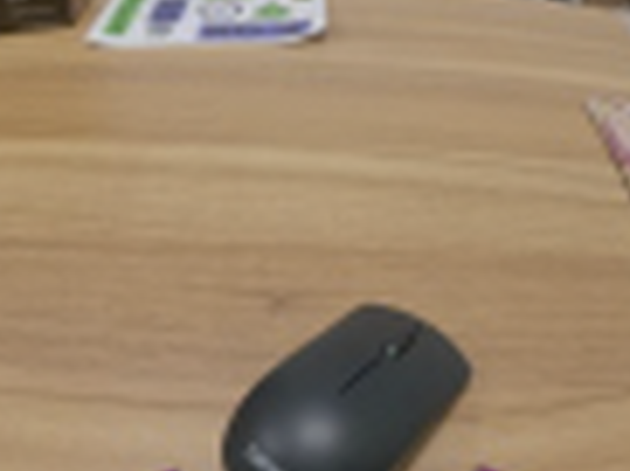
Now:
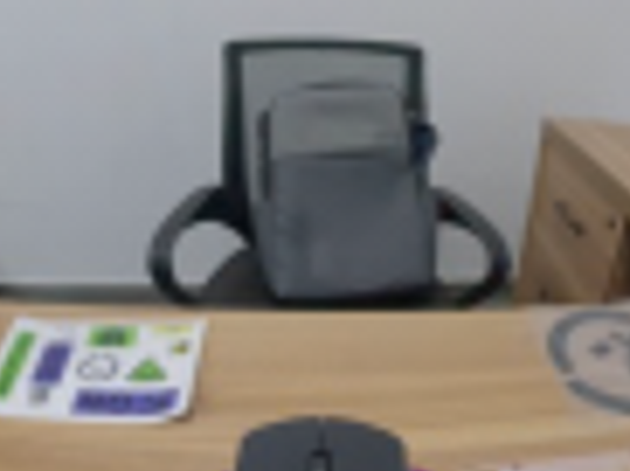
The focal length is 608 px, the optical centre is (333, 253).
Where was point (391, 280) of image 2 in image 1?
hidden
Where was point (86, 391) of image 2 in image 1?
[210, 24]
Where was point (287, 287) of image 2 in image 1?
hidden
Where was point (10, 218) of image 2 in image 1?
out of view
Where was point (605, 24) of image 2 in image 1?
out of view
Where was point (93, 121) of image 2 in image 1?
out of view
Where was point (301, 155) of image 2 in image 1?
out of view
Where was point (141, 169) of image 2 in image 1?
out of view
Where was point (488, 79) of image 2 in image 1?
out of view
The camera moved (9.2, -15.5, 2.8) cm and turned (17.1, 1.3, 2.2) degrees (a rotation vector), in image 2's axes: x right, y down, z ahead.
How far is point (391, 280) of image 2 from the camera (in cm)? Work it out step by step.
Same point in image 1: hidden, so can't triangulate
Estimated depth ≈ 107.6 cm
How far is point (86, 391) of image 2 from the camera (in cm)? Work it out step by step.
Same point in image 1: (210, 24)
Lens distortion: too large to triangulate
Estimated depth ≈ 47.8 cm
